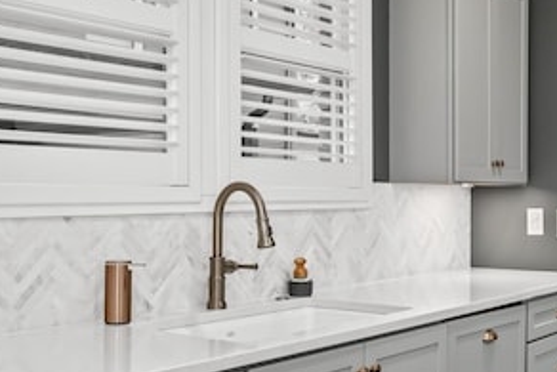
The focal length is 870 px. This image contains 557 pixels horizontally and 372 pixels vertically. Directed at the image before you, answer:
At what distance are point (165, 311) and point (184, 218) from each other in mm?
294

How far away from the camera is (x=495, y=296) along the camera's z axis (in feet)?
10.0

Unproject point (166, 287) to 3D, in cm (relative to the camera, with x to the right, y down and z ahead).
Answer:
(-34, 31, 271)

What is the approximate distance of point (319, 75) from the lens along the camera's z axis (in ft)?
10.9

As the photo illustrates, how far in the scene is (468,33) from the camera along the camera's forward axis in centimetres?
357

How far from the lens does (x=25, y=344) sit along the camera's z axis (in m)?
2.16

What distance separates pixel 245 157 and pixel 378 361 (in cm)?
87

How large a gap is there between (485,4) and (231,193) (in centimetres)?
157

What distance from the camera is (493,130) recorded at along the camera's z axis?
12.3ft

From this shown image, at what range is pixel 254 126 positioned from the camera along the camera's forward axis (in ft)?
9.94

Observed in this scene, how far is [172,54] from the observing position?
8.84 ft

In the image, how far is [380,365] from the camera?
2.50 m

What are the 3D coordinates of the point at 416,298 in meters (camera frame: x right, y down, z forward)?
(0.49, 0.40, 3.02)

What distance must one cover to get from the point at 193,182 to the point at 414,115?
120cm

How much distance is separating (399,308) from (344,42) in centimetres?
115

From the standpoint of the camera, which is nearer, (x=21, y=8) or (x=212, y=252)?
(x=21, y=8)

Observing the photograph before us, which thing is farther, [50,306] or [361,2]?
[361,2]

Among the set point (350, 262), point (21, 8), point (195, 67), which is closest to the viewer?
point (21, 8)

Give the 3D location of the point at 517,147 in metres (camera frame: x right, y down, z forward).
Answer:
(1.11, -0.18, 3.92)

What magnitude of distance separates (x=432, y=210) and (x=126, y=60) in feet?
5.94

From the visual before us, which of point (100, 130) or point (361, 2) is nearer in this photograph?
point (100, 130)

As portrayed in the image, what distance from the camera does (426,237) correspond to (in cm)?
389

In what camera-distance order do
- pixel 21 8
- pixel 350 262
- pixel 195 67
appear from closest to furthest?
pixel 21 8 < pixel 195 67 < pixel 350 262
